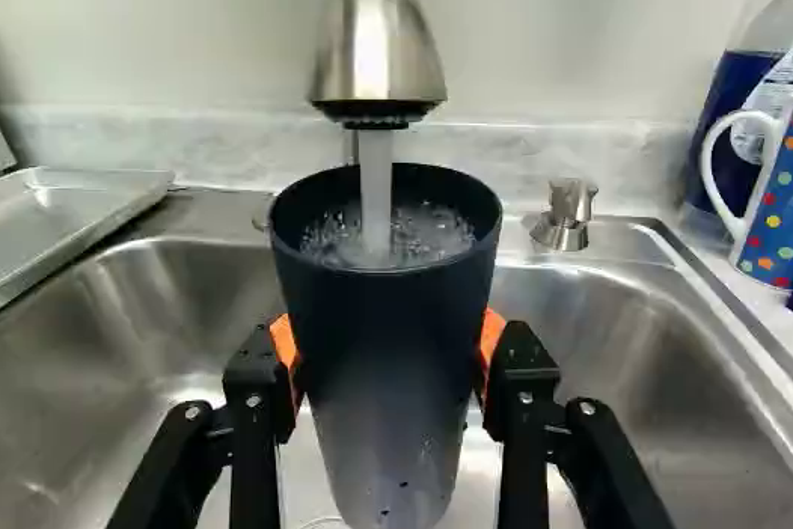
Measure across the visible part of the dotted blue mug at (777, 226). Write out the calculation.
Physical size ≈ 13.6 cm
Edges: (777, 118), (777, 287)
Apparent size = 287 - 118 = 169 px
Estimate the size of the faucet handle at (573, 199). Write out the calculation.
Physical size ≈ 3.9 cm
Edges: (573, 178), (573, 220)
Apparent size = 220 - 178 = 42 px
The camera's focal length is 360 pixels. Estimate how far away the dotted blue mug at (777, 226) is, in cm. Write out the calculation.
Depth = focal length * physical size / apparent size = 360 * 13.6 / 169 = 29.0 cm
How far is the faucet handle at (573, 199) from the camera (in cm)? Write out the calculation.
Depth = focal length * physical size / apparent size = 360 * 3.9 / 42 = 33.4 cm
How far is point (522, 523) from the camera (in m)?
0.09
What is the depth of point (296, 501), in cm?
35.7
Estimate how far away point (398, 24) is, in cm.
12.1
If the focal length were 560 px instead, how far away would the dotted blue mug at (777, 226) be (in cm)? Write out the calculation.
Depth = focal length * physical size / apparent size = 560 * 13.6 / 169 = 45.1 cm
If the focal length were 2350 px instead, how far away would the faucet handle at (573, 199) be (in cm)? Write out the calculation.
Depth = focal length * physical size / apparent size = 2350 * 3.9 / 42 = 218.2 cm
